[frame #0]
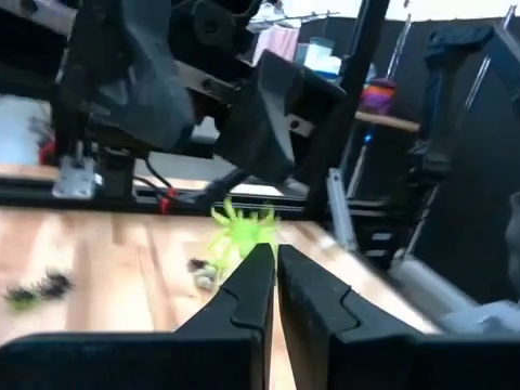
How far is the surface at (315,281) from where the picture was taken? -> The depth is 79mm.
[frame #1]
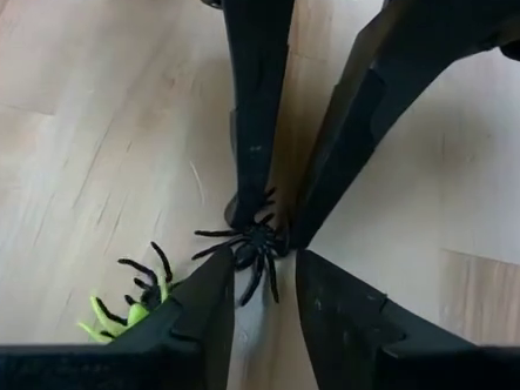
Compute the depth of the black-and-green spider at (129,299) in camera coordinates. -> Its depth is about 102mm.
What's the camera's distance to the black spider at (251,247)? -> Roughly 114mm from the viewpoint.
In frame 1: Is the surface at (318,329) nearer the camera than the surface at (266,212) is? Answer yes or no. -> Yes.
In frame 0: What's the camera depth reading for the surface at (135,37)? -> Around 125mm.
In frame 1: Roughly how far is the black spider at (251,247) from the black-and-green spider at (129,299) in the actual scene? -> Estimated: 38mm.
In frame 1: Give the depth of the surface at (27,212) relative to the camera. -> That's 106mm.
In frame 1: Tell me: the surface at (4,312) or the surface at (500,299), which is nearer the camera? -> The surface at (4,312) is the nearer one.
